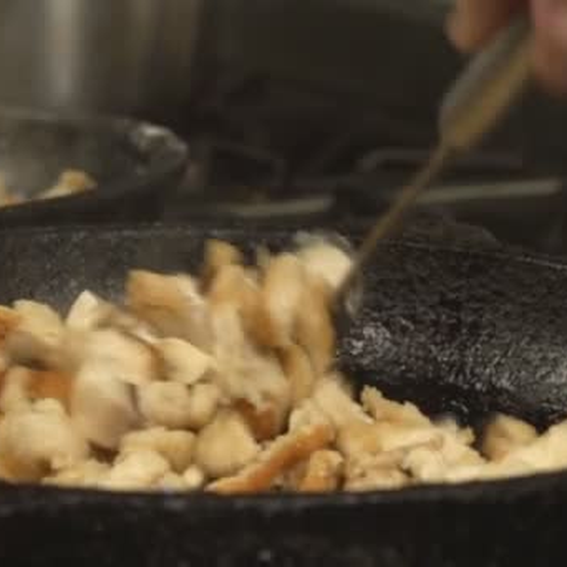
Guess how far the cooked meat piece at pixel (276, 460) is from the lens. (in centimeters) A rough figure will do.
100 cm
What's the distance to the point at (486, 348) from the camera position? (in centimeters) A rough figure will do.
115 cm
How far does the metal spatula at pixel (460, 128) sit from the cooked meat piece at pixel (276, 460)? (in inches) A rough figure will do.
6 in
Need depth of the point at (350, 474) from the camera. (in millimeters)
997 mm
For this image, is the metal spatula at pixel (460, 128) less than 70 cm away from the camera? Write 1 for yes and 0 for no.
0
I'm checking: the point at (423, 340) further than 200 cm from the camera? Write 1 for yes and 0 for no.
0
